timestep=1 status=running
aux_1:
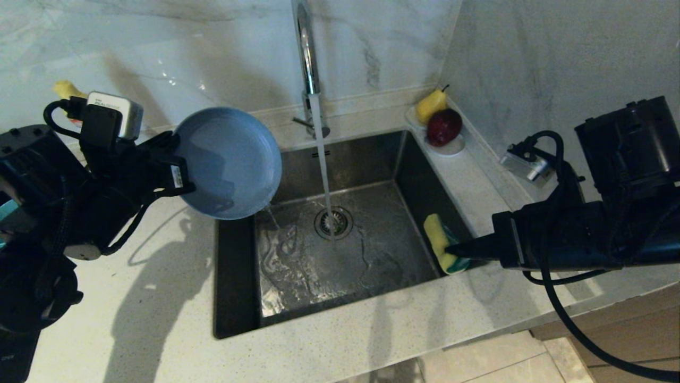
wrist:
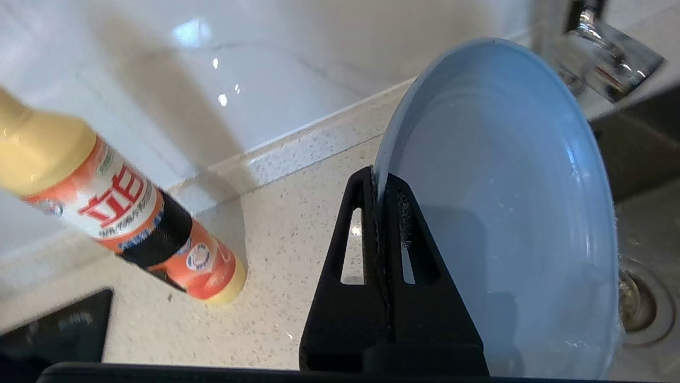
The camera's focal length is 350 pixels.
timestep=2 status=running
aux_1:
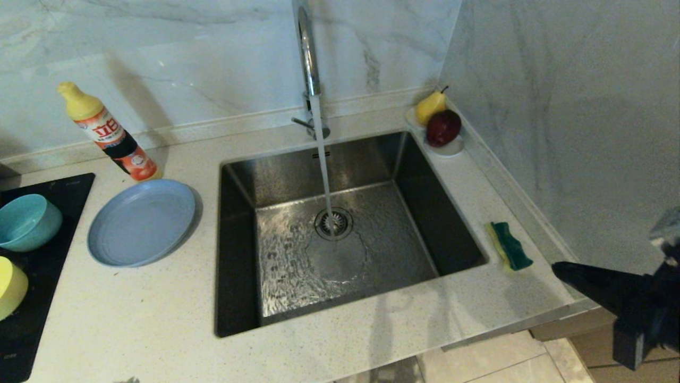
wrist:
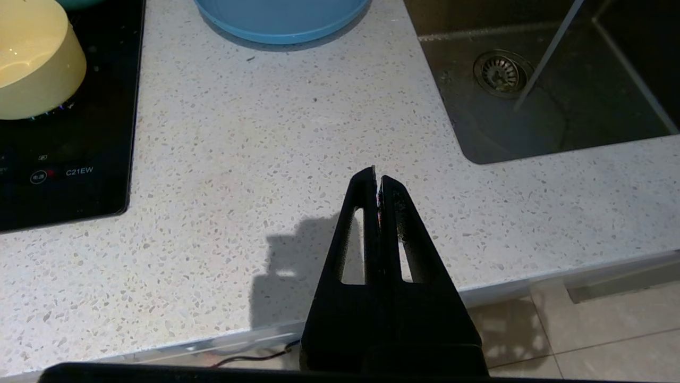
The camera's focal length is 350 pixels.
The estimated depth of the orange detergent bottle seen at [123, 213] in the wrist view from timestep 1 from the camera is nine inches.
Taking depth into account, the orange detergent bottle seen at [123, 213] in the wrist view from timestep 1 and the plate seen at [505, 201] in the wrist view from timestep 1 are nine inches apart.
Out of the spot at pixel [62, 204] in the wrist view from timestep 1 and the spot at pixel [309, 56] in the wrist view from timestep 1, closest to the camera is the spot at pixel [62, 204] in the wrist view from timestep 1.
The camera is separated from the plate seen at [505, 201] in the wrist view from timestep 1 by eight inches.
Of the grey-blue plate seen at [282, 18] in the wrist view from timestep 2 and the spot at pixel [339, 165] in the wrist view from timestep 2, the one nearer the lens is the spot at pixel [339, 165] in the wrist view from timestep 2.
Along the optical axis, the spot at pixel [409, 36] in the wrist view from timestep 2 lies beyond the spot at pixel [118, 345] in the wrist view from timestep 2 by five inches.
